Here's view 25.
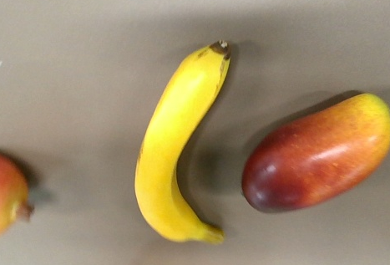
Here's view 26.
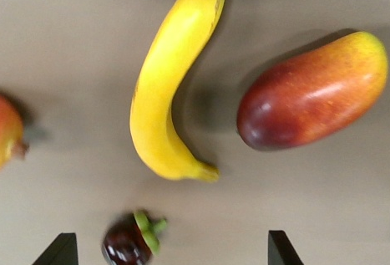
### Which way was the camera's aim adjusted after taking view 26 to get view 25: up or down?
Up.

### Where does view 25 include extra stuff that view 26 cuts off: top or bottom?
Top.

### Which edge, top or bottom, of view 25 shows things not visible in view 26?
Top.

